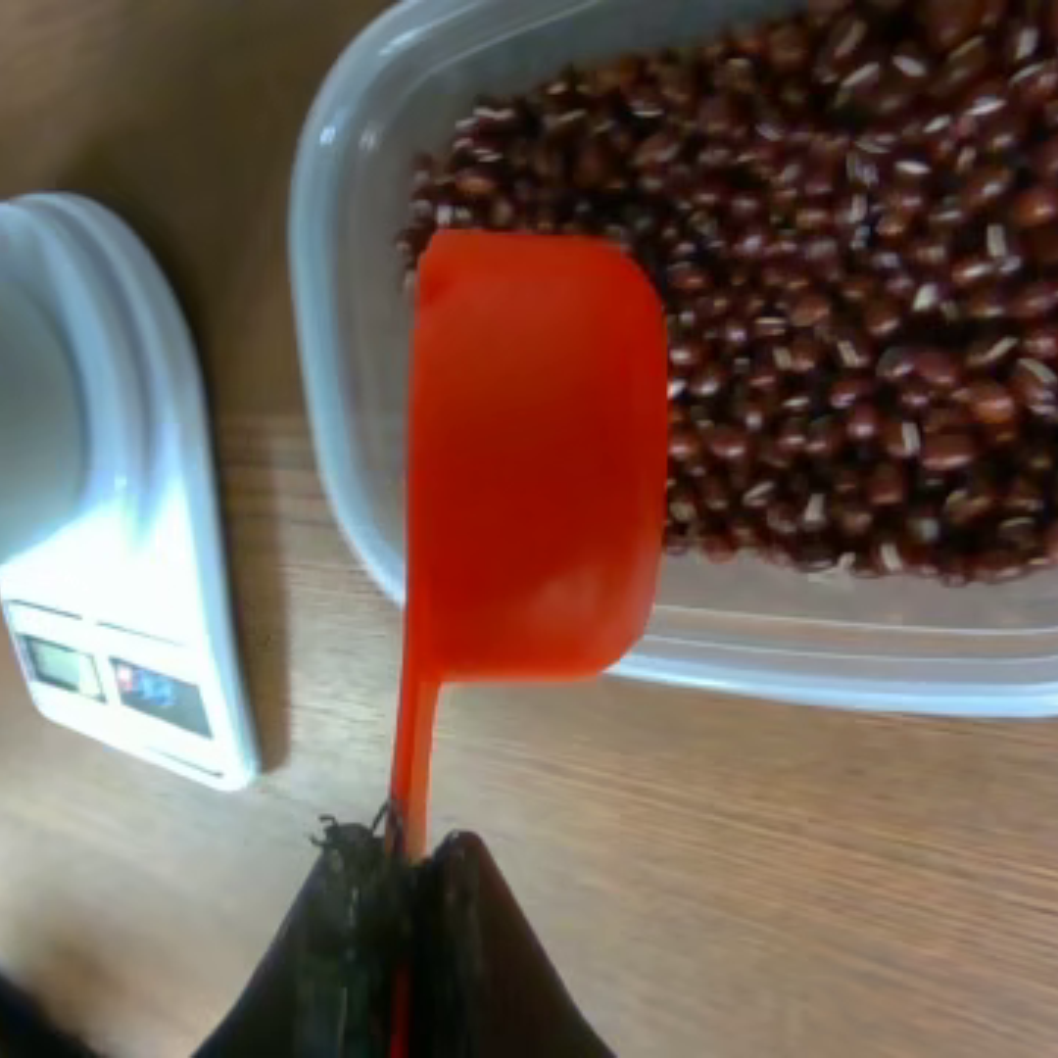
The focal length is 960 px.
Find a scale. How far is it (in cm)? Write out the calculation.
Pixel: (116, 592)
Opposite edges: (49, 195), (147, 759)
Size in pixels = sqrt((147 - 49)^2 + (759 - 195)^2) = 572 px
Physical size ≈ 22.1 cm
Distance = focal length * physical size / size in pixels = 960 * 22.1 / 572 = 37.1 cm
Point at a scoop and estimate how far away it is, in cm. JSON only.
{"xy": [539, 336], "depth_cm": 9.6}
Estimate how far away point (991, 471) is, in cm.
14.5
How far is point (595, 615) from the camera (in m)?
0.098
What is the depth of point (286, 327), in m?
0.308
